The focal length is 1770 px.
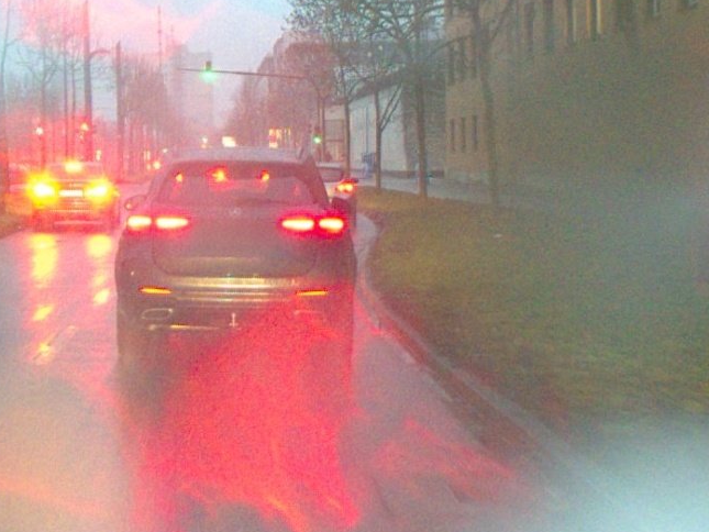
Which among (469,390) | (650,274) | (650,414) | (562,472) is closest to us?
(562,472)

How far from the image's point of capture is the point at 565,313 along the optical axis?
1626 centimetres

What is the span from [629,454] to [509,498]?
0.67m

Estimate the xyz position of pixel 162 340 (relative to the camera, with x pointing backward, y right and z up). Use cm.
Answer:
(-1294, -140, -52)

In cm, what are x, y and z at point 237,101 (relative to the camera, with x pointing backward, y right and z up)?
(-1279, -84, 114)

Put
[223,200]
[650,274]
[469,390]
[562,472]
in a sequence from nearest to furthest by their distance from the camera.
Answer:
[562,472], [469,390], [223,200], [650,274]

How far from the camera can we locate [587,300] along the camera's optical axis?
1728cm

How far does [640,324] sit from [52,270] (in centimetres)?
491

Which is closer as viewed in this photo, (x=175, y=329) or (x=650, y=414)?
(x=650, y=414)

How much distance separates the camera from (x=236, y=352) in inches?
507

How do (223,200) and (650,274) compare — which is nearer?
(223,200)

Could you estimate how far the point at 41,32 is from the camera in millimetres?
62514

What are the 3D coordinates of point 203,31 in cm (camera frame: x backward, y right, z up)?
(-1289, -110, 163)

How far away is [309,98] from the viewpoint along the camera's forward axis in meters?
12.9

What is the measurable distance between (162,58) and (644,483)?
566cm

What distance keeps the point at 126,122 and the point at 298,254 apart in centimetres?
154

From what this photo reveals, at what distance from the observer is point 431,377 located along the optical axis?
1286 cm

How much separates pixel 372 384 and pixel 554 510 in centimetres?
475

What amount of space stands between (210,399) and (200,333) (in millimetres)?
462

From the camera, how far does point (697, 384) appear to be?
11.6 m

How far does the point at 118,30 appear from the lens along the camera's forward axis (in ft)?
41.5

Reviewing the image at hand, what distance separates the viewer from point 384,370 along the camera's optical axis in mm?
12898

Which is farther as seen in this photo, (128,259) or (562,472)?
(128,259)
